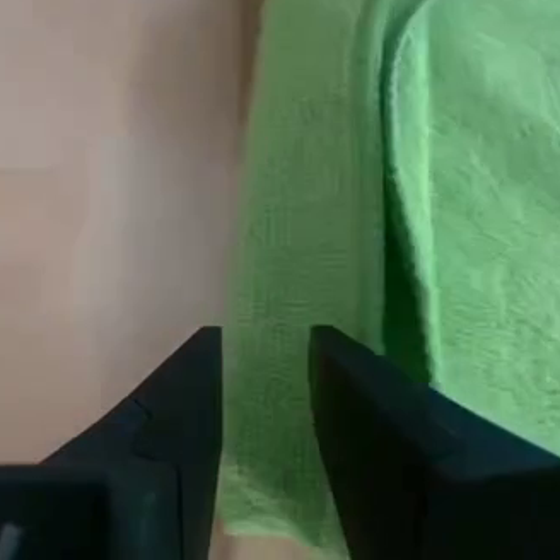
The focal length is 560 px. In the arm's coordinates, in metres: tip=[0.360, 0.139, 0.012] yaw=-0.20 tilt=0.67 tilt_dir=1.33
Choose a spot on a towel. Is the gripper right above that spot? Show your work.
Towel: at (542, 268)
Spot straight below the gripper: (265, 358)
Gap right in the image ≈ 0.071 m
Gap up in the image ≈ 0.024 m
Image right, in the arm's axes = (cos(yaw), sin(yaw)) = (cos(-0.20), sin(-0.20)) = (0.980, -0.199)
Image up, in the arm's axes = (-sin(yaw), cos(yaw)) = (0.199, 0.980)
Move = gap right × image right + gap up × image up = 0.071 × (0.980, -0.199) + 0.024 × (0.199, 0.980) = (0.074, 0.009) m
New position = tip + move = (0.360, 0.139) + (0.074, 0.009) = (0.434, 0.148) m
Length of the move = √(0.074² + 0.009²) = 0.075 m
Lined up (within 0.02 m)? 0.075 ≥ 0.02, so no
